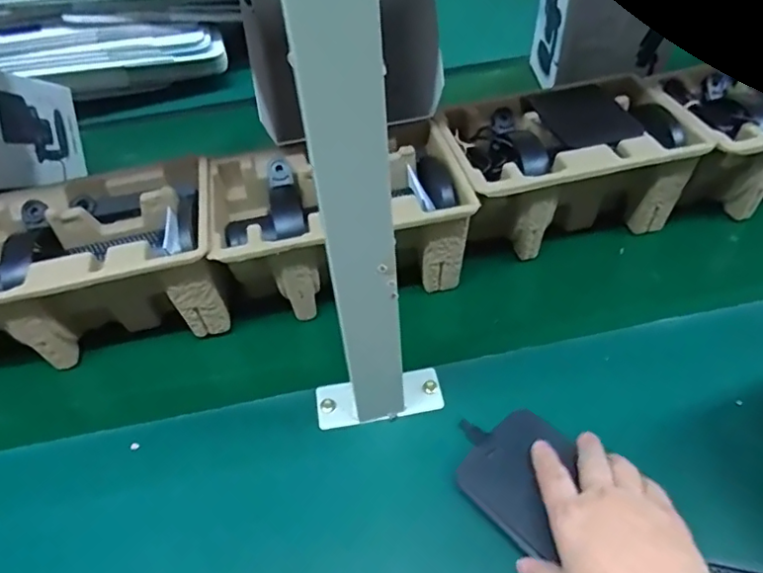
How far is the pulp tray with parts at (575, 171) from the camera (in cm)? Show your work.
Edges: (471, 187), (706, 134)
Real size ≈ 24.1 cm
Apparent size = sqrt((706 - 471)^2 + (187 - 134)^2) = 241 px
Focal length ≈ 570 px
Depth = focal length * real size / apparent size = 570 * 24.1 / 241 = 57.0 cm
